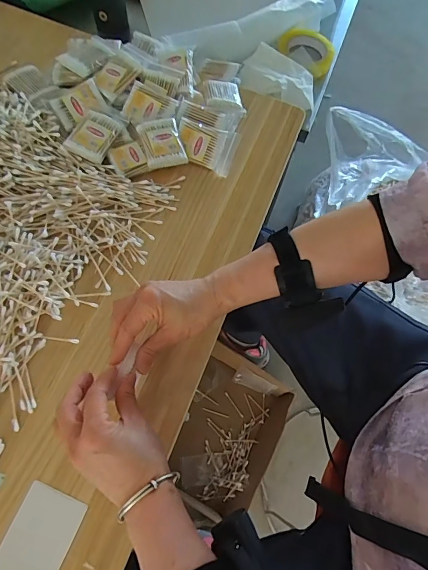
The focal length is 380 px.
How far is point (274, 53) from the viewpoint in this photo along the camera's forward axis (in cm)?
70.6

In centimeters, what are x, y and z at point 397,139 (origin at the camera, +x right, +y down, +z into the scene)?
(45.0, -35.8, 93.1)

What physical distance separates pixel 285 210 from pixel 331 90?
17.65 inches

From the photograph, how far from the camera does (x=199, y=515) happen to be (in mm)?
780

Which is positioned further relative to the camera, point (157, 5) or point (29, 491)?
point (157, 5)

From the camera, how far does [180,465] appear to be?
2.768ft

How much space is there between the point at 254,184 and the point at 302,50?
361 millimetres

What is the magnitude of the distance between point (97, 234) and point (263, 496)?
0.705 meters

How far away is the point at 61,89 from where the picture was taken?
0.597 metres

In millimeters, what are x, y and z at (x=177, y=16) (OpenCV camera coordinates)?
(-80, -592, 833)

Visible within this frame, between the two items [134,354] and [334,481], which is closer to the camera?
[134,354]

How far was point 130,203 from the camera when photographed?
536 mm

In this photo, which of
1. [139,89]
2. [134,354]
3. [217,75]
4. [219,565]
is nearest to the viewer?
[219,565]

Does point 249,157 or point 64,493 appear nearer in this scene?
point 64,493

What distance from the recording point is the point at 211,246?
0.526m

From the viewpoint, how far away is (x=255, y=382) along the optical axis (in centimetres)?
91.0

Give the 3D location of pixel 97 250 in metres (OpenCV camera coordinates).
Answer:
(-0.155, -0.046, 0.503)

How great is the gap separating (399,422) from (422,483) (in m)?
0.076

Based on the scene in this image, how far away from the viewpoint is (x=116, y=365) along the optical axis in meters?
0.387

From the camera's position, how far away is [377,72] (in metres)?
1.281

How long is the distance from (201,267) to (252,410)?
524 mm

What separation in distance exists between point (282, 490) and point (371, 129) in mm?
856

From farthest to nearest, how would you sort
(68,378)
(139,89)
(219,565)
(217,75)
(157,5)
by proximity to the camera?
(157,5)
(217,75)
(139,89)
(68,378)
(219,565)
